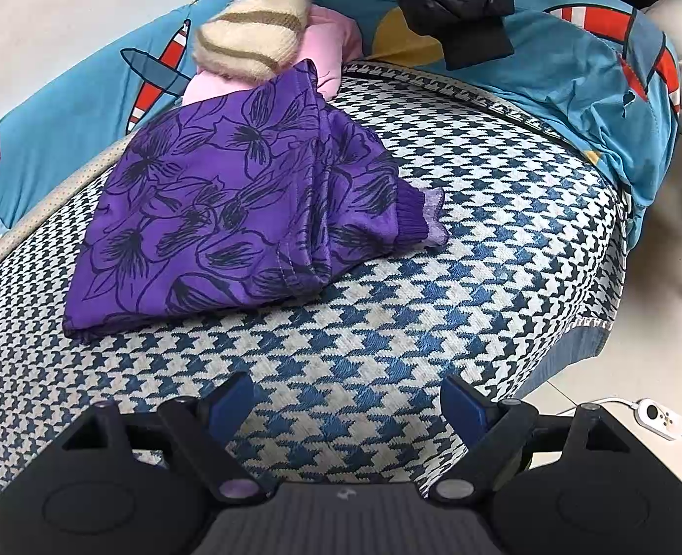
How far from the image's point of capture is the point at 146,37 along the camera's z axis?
432mm

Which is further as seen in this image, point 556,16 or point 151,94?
point 151,94

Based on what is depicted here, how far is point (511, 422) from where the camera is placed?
3.14 inches

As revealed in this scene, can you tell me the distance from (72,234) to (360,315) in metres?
0.375

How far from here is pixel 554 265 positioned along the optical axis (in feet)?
0.808

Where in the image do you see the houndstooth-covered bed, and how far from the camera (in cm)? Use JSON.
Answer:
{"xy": [491, 247], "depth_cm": 24.4}

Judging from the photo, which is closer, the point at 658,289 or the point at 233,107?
the point at 233,107

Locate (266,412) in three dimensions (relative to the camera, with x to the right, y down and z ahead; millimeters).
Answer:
(-43, 78, 199)

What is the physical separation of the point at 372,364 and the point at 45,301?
352 mm

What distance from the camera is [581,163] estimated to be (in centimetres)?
28.9

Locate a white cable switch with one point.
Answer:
(658, 413)

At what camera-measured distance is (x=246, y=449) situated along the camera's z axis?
0.615 ft

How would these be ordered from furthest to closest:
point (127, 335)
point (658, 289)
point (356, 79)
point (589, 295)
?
point (658, 289), point (356, 79), point (589, 295), point (127, 335)

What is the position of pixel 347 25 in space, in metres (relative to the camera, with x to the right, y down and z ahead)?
(0.008, -0.356, 0.429)

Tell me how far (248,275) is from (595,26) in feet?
1.194

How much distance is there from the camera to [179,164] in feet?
0.958

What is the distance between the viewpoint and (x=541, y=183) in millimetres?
275

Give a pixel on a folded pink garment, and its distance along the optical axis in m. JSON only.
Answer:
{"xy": [331, 43], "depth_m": 0.414}

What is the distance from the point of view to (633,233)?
1.002 feet

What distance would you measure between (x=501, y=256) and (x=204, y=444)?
0.231 metres
